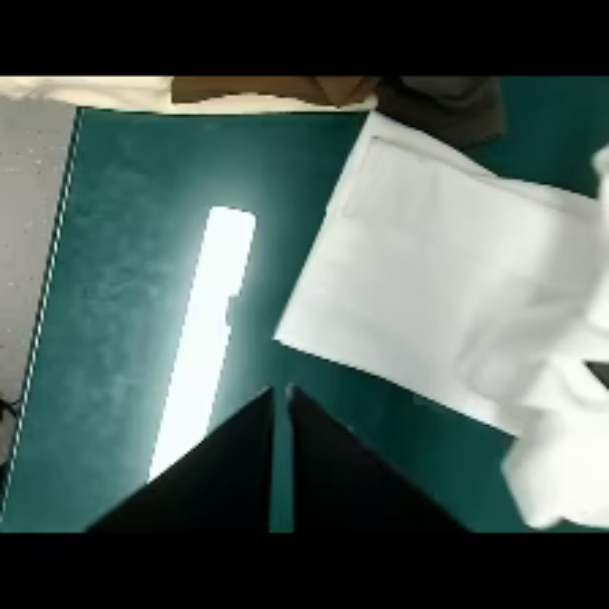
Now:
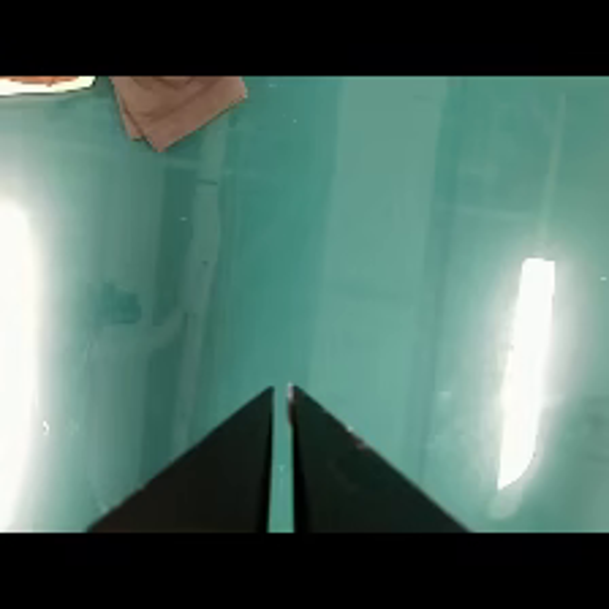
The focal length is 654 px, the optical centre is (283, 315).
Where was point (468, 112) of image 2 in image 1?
out of view
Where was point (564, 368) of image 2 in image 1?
out of view
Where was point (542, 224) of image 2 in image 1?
out of view
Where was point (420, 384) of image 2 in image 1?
out of view
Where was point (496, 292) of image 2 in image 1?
out of view
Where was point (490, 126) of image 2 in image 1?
out of view
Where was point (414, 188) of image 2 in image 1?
out of view
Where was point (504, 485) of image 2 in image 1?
out of view
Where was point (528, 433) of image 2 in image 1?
out of view
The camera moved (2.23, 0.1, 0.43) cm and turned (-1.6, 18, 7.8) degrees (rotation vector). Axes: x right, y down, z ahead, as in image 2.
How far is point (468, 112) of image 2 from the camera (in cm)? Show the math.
In image 1: out of view, so can't triangulate
Depth ≈ 56.2 cm
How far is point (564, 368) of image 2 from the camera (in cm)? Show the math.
In image 1: out of view, so can't triangulate
Depth ≈ 60.0 cm
